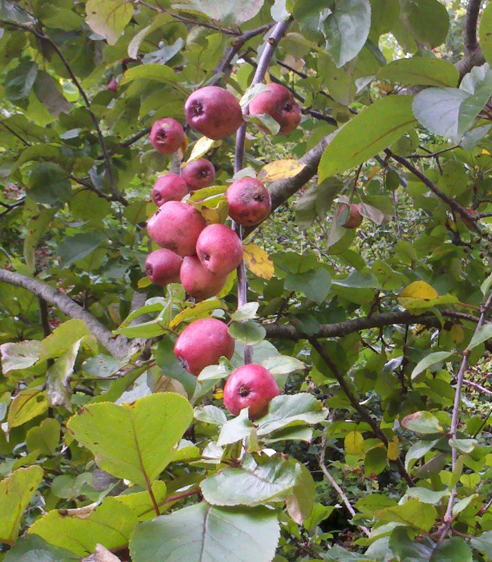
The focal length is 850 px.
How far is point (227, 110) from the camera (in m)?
0.67
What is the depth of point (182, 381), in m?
0.67
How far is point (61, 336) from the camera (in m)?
0.67
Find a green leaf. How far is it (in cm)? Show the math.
Pixel: (133, 434)
Endpoints: (77, 440), (188, 425)
Apparent size = √((188 - 77)² + (440 - 425)²) = 112 px
Physical size ≈ 6.3 cm
Depth = focal length × physical size / apparent size = 850 × 6.3 / 112 = 47.8 cm
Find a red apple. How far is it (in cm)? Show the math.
Pixel: (203, 344)
Endpoints: (179, 359), (226, 329)
Apparent size = √((226 - 179)² + (359 - 329)²) = 56 px
Physical size ≈ 3.8 cm
Depth = focal length × physical size / apparent size = 850 × 3.8 / 56 = 57.7 cm
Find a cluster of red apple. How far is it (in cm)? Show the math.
Pixel: (213, 240)
Endpoints: (211, 86), (234, 414)
Apparent size = √((234 - 211)² + (414 - 86)²) = 329 px
Physical size ≈ 23.6 cm
Depth = focal length × physical size / apparent size = 850 × 23.6 / 329 = 61.0 cm
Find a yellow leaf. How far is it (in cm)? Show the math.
Pixel: (280, 170)
Endpoints: (258, 175), (304, 164)
Apparent size = √((304 - 258)² + (175 - 164)²) = 47 px
Physical size ≈ 3.7 cm
Depth = focal length × physical size / apparent size = 850 × 3.7 / 47 = 66.9 cm
